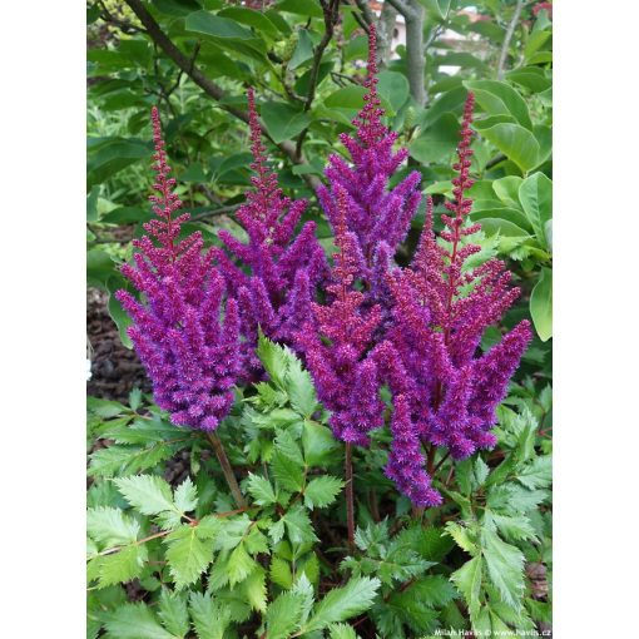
Jaw opening for the clump of astilbe near [451, 330]?
3.8 inches
Which object is bigger overall: the green fern-like leaf near [343, 603] or the clump of astilbe near [451, 330]?
The clump of astilbe
How do the light green leaf near [504, 568] and the glossy dark green leaf near [515, 144] compare, which is closer to the camera?
The light green leaf
